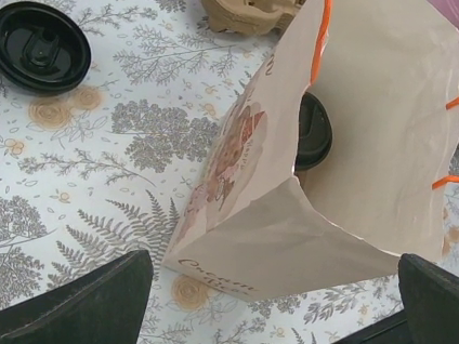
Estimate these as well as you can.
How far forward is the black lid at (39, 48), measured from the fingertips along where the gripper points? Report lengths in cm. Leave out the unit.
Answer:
32.0
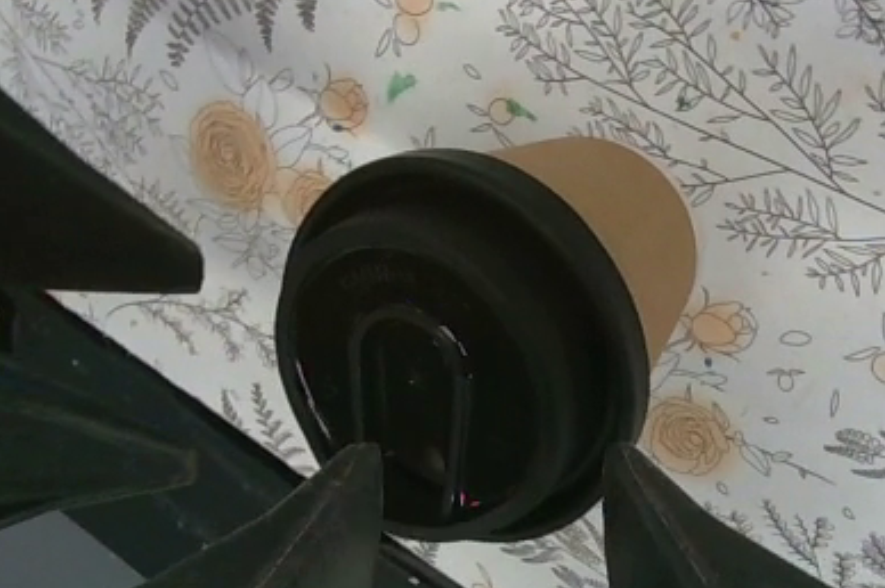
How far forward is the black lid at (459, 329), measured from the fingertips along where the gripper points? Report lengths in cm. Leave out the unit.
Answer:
3.2
